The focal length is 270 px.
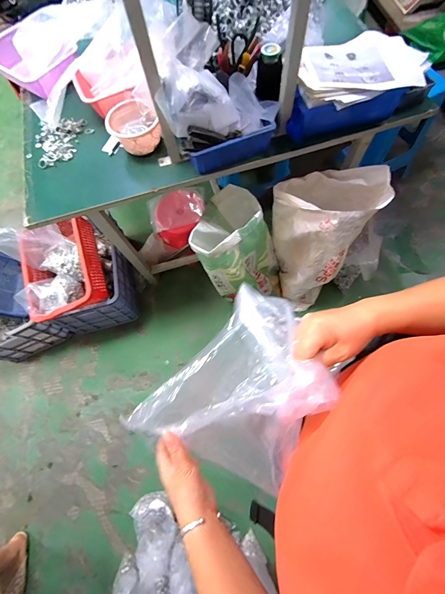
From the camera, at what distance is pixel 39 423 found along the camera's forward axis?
1239 mm

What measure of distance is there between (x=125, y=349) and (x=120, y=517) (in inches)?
26.61

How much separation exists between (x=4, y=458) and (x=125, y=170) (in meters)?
1.309

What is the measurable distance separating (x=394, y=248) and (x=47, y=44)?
62.44 inches

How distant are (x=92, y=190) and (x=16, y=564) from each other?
1427 millimetres

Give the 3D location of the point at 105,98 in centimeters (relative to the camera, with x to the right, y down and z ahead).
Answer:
(-34.2, -57.9, 80.2)

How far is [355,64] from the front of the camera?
0.725m

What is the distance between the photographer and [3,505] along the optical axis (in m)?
1.125

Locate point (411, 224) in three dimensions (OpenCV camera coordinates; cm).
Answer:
(92.8, -35.4, 135.0)

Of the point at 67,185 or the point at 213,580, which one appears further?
the point at 67,185

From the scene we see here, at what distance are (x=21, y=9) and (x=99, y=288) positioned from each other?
3.783ft

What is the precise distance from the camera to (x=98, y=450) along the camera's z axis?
119.0 cm

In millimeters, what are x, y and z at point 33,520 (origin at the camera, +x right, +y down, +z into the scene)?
(-774, 915, 1123)

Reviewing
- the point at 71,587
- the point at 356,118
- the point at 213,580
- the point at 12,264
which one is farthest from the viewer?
the point at 12,264

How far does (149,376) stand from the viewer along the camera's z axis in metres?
1.292

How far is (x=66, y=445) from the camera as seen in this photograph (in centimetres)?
120.6

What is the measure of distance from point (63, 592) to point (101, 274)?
1239 mm

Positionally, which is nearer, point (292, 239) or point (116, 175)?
point (116, 175)

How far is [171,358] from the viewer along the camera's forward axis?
1.347 metres

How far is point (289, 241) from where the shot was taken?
3.266 feet

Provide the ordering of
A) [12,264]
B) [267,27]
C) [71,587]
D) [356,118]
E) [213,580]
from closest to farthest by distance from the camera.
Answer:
[213,580]
[356,118]
[267,27]
[71,587]
[12,264]

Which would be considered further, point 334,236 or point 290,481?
point 334,236

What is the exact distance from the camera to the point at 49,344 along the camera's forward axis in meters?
1.311
